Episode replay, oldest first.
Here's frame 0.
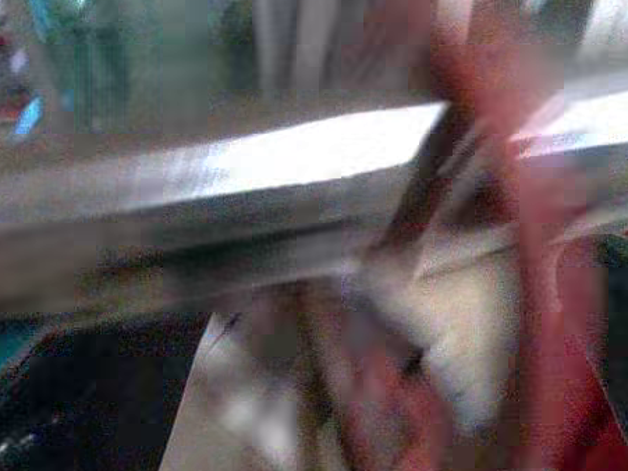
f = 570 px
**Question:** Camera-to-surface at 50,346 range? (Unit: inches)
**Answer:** 2.7

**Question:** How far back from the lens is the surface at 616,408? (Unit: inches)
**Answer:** 3.3

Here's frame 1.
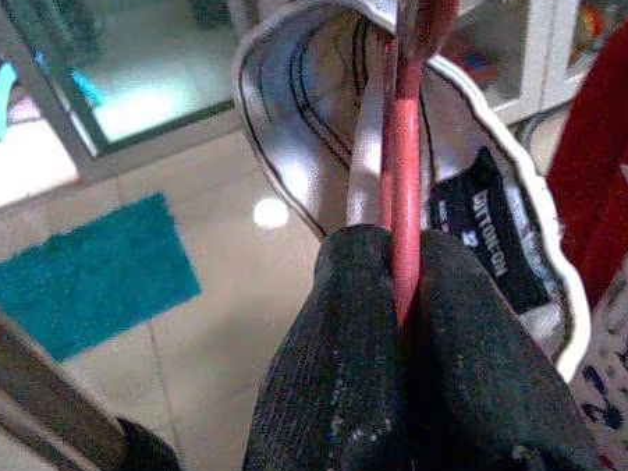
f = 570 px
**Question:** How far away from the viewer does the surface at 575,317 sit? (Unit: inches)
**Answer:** 4.4

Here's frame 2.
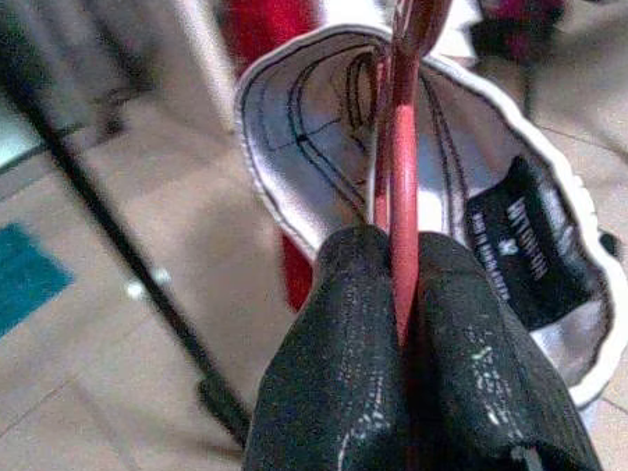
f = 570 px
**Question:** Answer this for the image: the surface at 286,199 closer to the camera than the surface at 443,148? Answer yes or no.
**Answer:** No.

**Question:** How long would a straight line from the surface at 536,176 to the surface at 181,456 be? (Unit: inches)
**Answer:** 35.7

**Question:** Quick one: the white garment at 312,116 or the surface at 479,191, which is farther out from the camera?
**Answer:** white garment at 312,116

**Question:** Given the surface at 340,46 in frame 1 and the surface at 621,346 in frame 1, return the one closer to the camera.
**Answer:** surface at 340,46 in frame 1

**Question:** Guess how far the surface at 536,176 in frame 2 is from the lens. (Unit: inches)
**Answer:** 4.2

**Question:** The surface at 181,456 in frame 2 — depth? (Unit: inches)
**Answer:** 35.7

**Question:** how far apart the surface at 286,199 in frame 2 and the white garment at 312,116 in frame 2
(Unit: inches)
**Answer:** 0.9

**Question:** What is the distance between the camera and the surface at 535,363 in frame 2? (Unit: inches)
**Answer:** 2.6

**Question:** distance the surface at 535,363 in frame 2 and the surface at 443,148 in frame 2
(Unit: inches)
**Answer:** 2.6

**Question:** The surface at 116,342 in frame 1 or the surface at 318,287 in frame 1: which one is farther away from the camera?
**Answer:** surface at 116,342 in frame 1

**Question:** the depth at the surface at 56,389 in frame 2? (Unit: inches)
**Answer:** 40.4

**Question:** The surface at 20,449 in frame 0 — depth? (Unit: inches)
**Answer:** 2.4

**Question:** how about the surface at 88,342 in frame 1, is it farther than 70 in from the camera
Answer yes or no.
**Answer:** No.

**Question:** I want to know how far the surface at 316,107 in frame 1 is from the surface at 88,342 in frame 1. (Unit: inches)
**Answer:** 41.5

